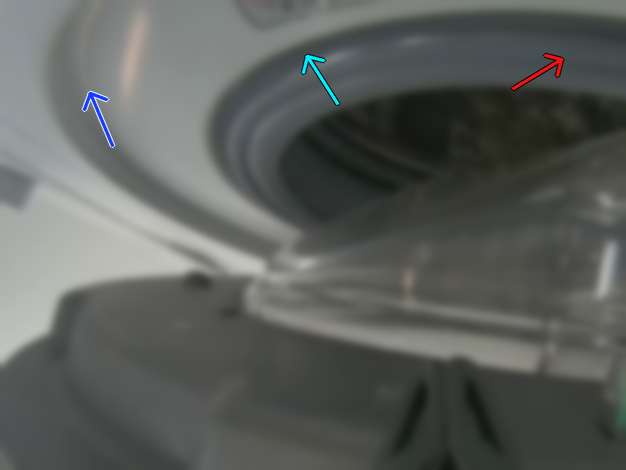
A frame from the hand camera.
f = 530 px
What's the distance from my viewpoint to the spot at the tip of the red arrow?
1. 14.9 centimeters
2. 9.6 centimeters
1.
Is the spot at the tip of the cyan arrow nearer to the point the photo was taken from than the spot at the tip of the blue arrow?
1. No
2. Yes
2.
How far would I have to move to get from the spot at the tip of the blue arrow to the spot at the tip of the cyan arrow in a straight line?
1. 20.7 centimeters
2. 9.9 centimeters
2.
